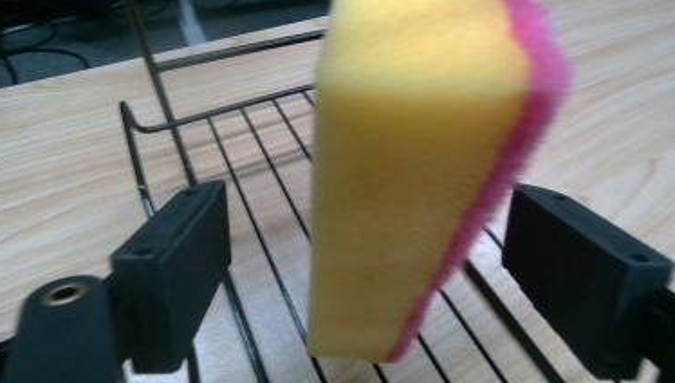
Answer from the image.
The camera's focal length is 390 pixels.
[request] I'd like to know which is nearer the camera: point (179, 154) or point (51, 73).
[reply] Point (179, 154).
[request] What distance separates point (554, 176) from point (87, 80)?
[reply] Approx. 0.308 metres.
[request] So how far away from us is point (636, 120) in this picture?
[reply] Approx. 0.270 metres.
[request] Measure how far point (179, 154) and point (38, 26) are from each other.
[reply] Approx. 1.732 metres.
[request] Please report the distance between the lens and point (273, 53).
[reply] Approx. 0.293 metres.
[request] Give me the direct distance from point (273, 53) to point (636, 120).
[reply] Approx. 0.260 metres.
